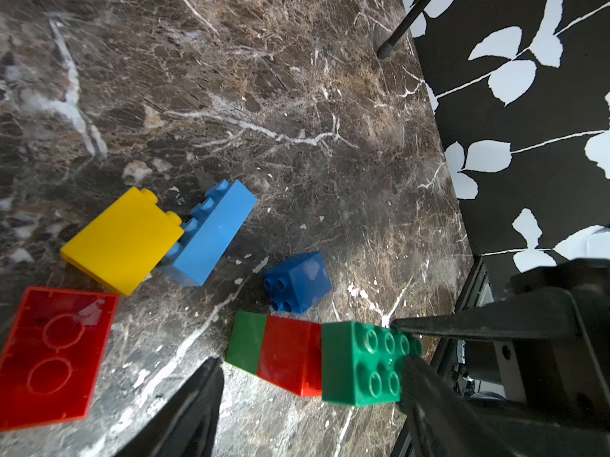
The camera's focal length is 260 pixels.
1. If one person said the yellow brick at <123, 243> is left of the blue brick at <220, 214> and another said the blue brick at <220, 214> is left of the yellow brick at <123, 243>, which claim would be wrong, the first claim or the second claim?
the second claim
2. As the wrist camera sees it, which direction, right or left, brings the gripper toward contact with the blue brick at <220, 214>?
left
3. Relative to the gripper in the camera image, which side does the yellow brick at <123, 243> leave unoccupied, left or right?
right
